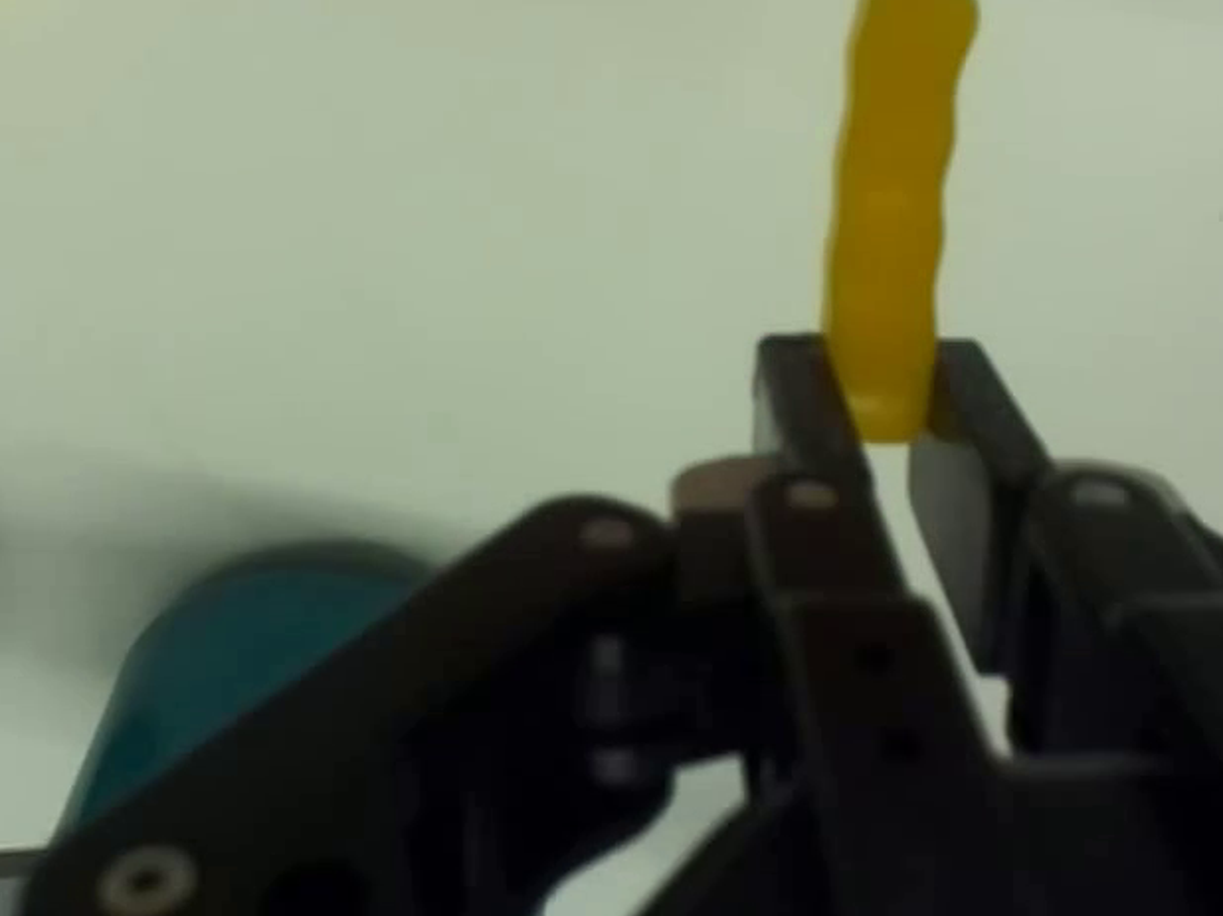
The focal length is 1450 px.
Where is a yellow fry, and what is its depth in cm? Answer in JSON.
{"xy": [895, 155], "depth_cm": 15.7}
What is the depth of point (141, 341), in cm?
31.1
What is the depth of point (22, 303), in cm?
30.7
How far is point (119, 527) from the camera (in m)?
0.346
